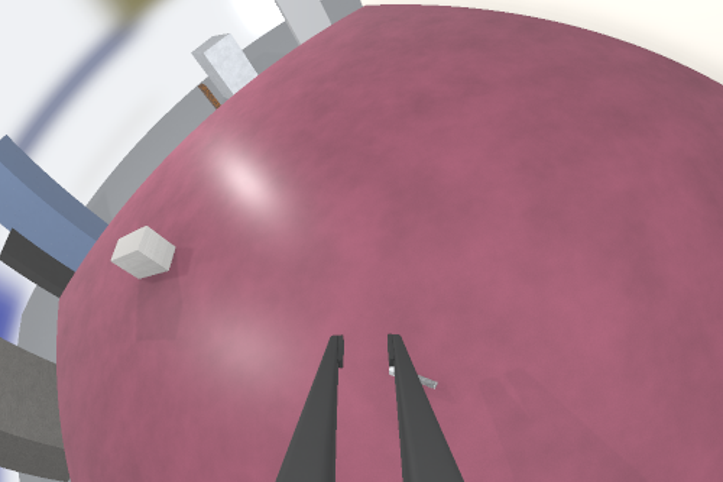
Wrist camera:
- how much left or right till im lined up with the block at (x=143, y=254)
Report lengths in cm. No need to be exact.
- Left 25 cm.
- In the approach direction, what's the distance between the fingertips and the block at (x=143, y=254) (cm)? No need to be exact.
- ~15 cm.
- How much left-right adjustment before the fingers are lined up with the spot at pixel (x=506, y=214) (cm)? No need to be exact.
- Right 10 cm.
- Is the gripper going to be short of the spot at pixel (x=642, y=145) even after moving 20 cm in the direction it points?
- No.
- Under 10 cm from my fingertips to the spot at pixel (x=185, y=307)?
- No.
